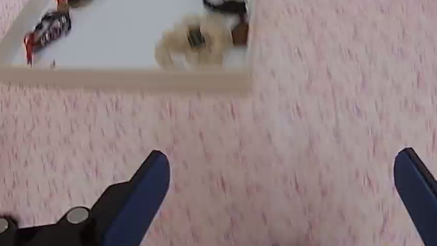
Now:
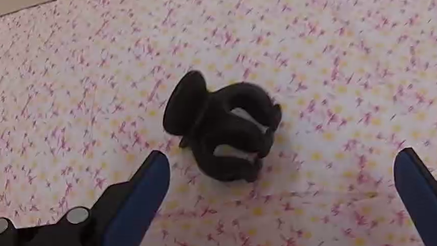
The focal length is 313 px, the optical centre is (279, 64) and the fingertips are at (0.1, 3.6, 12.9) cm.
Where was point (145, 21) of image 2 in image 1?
[216, 149]
